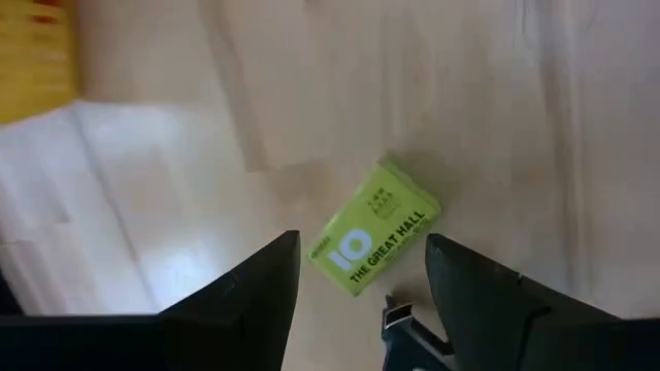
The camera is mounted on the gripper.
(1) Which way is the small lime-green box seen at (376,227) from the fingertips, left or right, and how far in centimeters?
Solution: 0.9 cm to the right
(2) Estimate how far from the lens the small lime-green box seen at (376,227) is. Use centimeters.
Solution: 14.8 cm
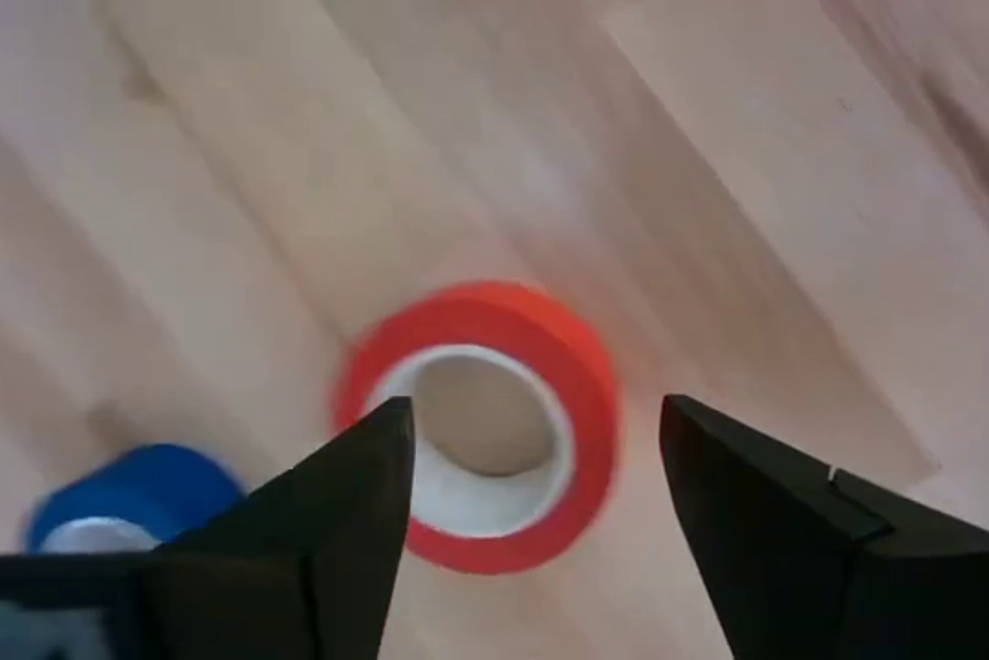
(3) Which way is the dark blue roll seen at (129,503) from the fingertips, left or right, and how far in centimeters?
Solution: 10.9 cm to the left
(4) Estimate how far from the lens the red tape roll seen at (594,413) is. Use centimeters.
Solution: 13.4 cm
